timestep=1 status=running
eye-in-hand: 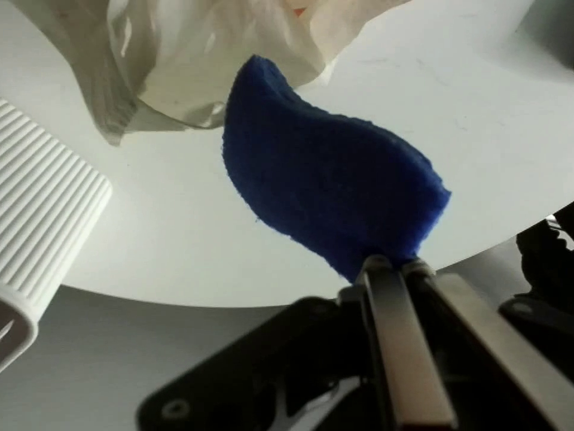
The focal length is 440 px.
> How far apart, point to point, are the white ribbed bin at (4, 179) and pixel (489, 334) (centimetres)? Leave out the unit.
32.8
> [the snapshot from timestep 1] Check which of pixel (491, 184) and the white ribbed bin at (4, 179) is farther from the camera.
pixel (491, 184)
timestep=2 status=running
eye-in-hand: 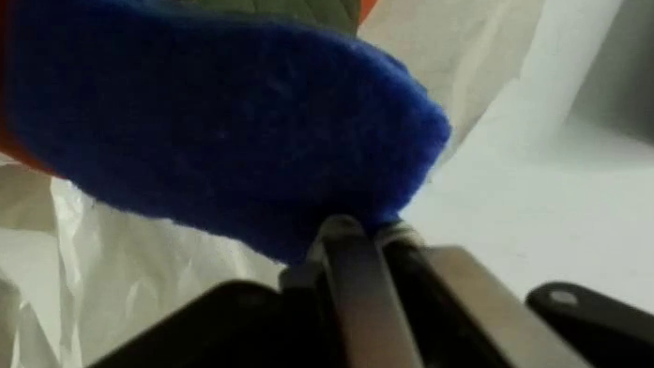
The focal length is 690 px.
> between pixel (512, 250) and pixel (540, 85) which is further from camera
pixel (512, 250)
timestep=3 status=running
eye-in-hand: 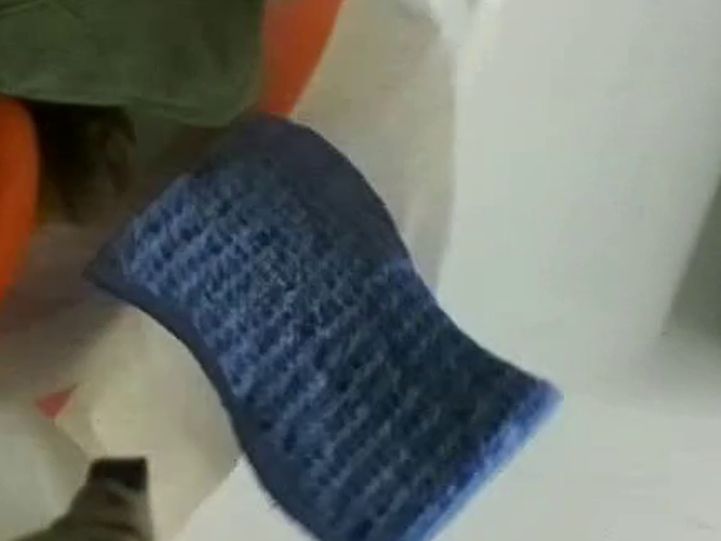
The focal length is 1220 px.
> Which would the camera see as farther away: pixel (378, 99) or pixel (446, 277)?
pixel (446, 277)
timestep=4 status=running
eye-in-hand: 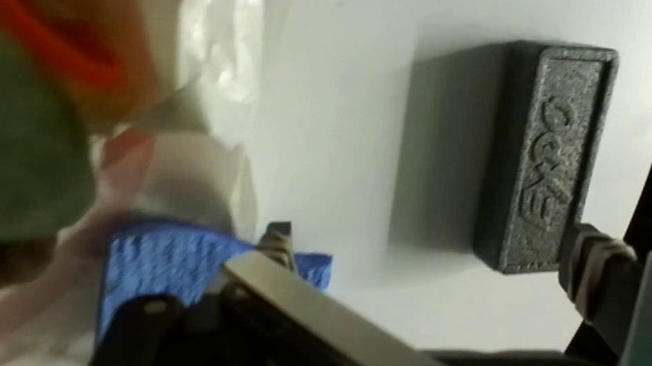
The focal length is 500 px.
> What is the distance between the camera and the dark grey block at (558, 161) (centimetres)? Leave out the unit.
26.9
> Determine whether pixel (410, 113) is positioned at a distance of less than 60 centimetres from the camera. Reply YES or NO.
YES
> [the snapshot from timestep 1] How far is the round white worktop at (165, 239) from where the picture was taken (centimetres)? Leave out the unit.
43.6
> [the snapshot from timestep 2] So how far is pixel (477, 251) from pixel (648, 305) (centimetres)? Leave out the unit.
12.3
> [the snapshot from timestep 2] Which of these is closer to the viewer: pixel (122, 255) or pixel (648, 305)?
pixel (122, 255)
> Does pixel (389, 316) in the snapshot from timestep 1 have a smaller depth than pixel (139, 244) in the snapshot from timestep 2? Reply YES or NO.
YES
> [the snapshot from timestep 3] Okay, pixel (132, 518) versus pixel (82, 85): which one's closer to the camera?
pixel (132, 518)
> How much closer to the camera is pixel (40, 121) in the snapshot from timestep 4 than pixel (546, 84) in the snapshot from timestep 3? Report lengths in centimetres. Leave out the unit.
18.3
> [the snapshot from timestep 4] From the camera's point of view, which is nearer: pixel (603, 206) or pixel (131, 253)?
pixel (131, 253)
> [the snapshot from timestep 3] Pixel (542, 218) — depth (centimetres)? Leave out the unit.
35.9
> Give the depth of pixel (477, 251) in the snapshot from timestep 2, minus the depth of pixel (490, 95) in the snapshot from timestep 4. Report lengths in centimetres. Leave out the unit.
10.6
